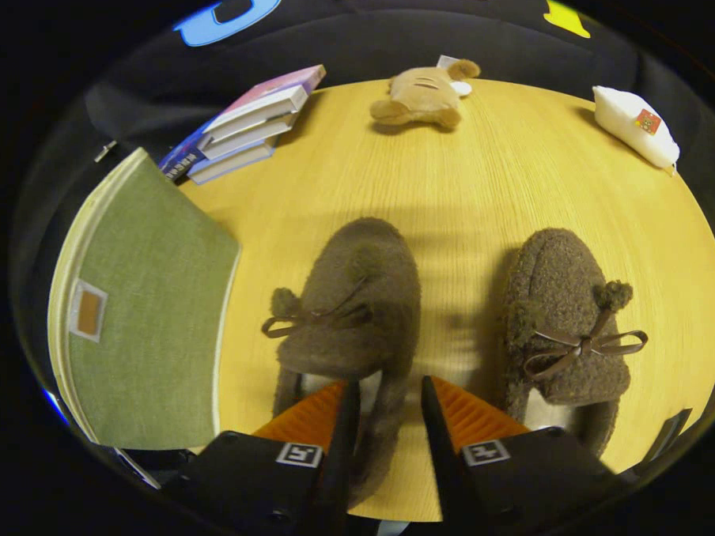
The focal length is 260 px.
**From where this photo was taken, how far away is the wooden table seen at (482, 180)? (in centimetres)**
23.5 cm or so.

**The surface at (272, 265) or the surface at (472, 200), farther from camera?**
The farther one is the surface at (272, 265).

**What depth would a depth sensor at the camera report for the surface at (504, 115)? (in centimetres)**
Approximately 28.4 cm.

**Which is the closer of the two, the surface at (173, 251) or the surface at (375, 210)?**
That would be the surface at (173, 251).

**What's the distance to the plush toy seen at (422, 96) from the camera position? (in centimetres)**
I'd say 26.1 cm.

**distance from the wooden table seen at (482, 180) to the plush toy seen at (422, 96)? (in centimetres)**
Around 16.3 cm.

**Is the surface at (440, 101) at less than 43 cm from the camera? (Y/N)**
Y.

